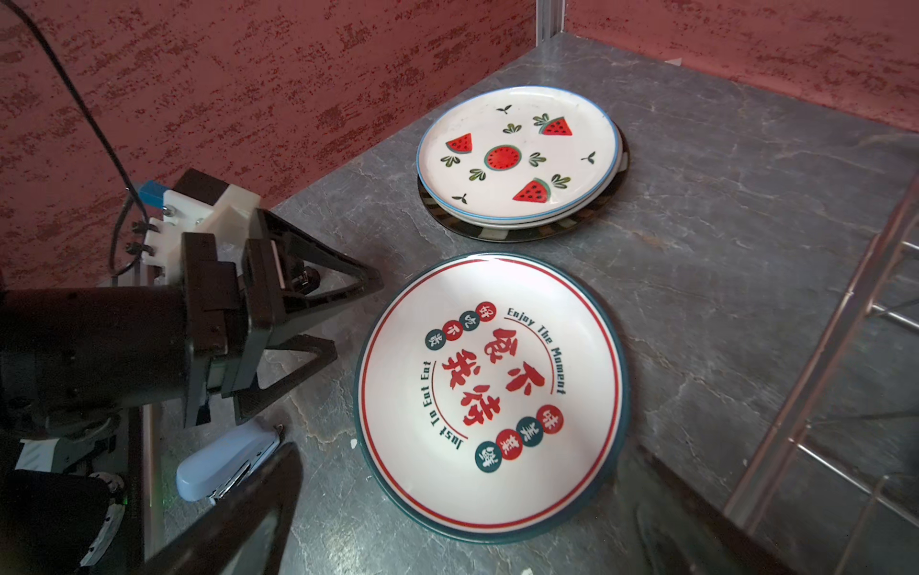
In a 180-degree rotated copy of this photo, is the gripper to the right of the pale blue stapler? No
Could the gripper sweep through the whole right half of the photo and hit the pale blue stapler? No
